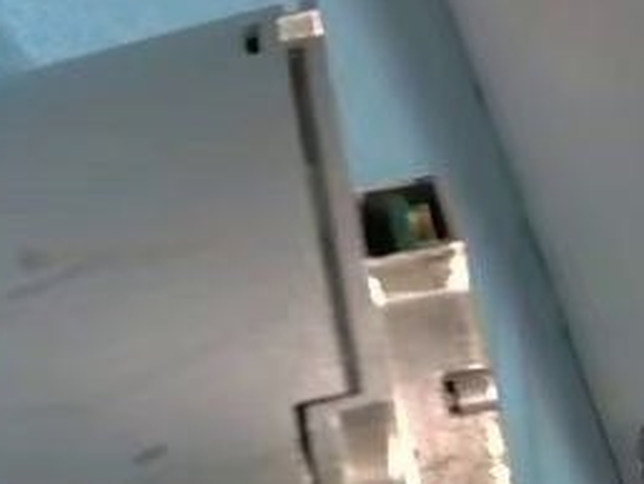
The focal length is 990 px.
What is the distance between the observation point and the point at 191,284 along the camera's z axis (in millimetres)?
72

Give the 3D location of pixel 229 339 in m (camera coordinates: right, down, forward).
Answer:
(-0.007, 0.007, 0.070)

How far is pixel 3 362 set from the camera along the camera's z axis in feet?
0.23

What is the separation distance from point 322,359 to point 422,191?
1.06 inches

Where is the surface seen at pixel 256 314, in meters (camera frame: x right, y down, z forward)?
(-0.005, 0.005, 0.070)

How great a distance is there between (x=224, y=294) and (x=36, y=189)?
0.02 m

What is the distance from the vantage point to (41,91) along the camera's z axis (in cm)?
9.1

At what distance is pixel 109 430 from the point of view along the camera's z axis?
6.7 cm

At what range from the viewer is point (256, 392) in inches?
2.67

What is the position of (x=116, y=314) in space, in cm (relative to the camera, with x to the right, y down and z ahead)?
(-1.5, 0.5, 7.1)

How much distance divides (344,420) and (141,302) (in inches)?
0.68

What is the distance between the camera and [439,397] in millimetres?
77

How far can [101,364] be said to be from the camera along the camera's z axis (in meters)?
0.07

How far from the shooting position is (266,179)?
0.253 ft

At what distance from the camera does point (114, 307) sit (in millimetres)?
72
